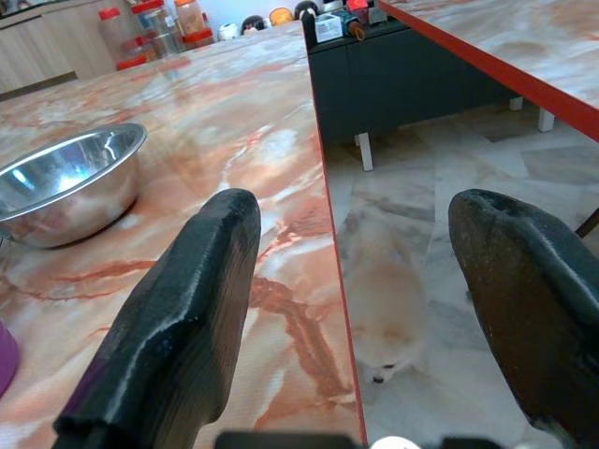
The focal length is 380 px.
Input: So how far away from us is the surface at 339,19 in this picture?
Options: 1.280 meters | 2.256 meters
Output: 1.280 meters
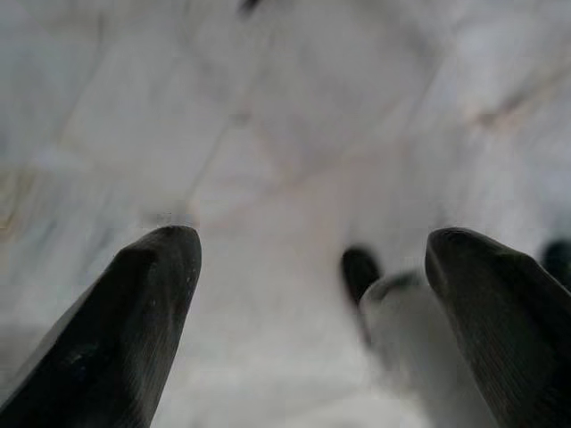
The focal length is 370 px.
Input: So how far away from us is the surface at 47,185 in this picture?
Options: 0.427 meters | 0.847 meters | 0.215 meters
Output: 0.847 meters
